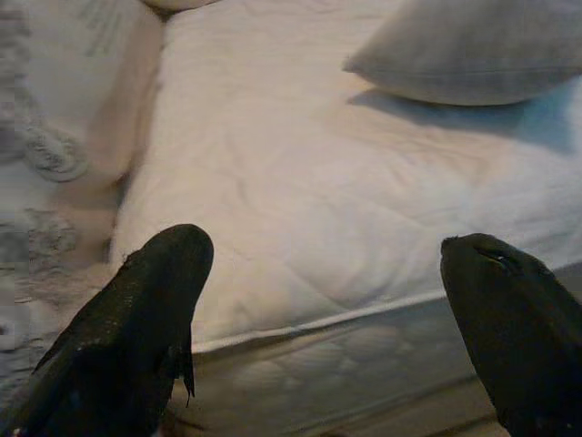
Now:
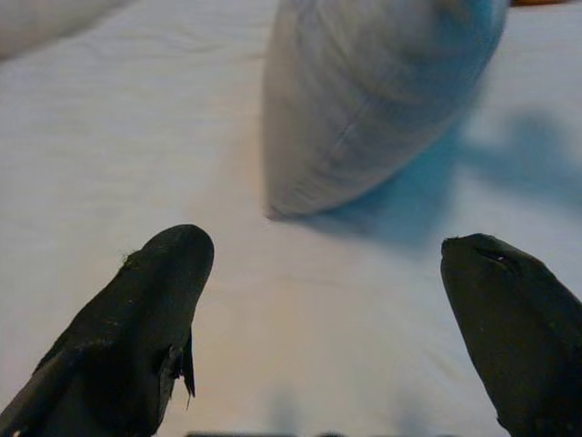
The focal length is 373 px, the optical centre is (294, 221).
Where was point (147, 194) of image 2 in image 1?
[258, 86]
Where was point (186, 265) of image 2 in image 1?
on the gripper
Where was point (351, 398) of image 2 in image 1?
[336, 186]
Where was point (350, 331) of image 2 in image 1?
[349, 159]
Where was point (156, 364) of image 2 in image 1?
on the gripper
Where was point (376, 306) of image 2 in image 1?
[370, 150]
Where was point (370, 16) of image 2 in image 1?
out of view
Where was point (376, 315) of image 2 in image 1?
[368, 154]
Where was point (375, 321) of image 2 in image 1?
[366, 157]
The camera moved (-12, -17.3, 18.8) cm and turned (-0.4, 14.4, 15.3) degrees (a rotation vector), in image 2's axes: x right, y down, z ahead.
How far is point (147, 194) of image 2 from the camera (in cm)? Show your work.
Match in image 1: (258, 86)
Lens distortion: small
Without the rotation = (258, 86) rotated by (0.4, -14.4, -15.3) degrees = (121, 102)
Disparity in y = 102 - 194 = -92 px
Pixels from centre = 102 - 221 = -119 px
Depth = (focal length * move down - pixels from centre * move ahead) / disparity = (373 * (-17.3) - (-119) * 18.8) / (-92) = (-6452.9 - (-2237.2)) / (-92) = -4215.7 / (-92) = 45.8 cm
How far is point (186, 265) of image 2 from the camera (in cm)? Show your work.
Match in image 1: it moves with the camera, so can't triangulate
Estimated depth: about 8.5 cm
